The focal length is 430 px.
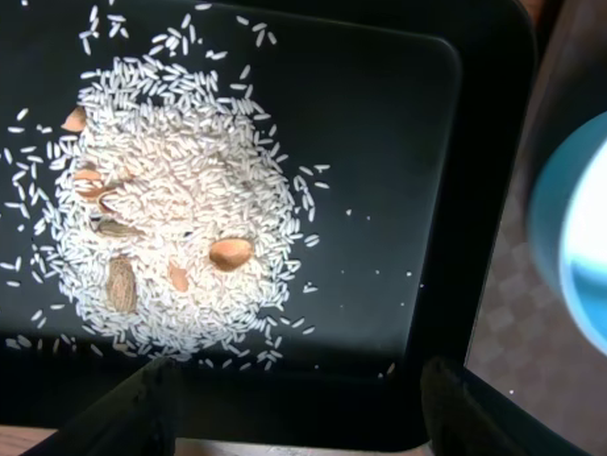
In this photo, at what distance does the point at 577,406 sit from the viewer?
23.3 cm

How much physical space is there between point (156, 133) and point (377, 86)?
0.097 metres

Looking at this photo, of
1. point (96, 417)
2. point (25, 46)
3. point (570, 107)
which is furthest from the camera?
point (570, 107)

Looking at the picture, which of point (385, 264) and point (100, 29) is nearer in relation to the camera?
point (100, 29)

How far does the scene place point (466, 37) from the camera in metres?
0.175

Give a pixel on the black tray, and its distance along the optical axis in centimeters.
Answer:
(481, 187), 17.3 centimeters

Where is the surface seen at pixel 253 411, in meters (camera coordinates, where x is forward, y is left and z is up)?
(0.194, 0.023, -0.083)

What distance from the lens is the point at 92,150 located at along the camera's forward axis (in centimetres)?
18.2

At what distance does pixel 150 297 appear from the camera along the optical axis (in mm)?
199

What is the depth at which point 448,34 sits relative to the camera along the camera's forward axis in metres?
0.179

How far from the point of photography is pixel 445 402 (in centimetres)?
8.3

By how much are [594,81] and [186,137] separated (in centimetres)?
18.3

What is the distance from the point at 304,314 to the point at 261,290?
0.98 inches

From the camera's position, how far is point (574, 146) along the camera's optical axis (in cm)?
18.3

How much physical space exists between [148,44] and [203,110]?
3.4 centimetres

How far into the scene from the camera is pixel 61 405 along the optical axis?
0.596ft

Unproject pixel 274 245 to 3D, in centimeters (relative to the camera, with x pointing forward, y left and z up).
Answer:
(19.8, 1.3, -0.8)
